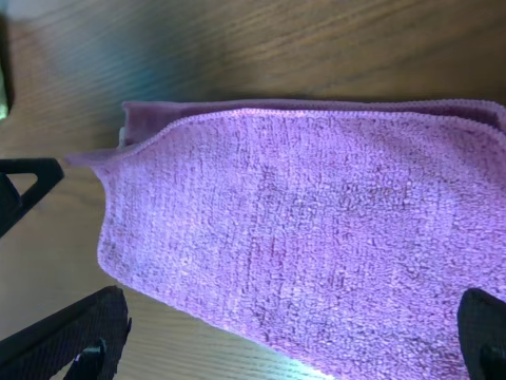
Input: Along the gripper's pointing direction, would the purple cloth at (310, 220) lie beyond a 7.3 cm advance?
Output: Yes.
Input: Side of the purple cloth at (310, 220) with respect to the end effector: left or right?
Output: Right.
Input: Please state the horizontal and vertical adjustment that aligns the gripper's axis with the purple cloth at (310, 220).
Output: Right by 1.3 cm; down by 2.9 cm.
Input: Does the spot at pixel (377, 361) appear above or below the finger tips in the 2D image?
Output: Below.
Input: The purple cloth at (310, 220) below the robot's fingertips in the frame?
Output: No.
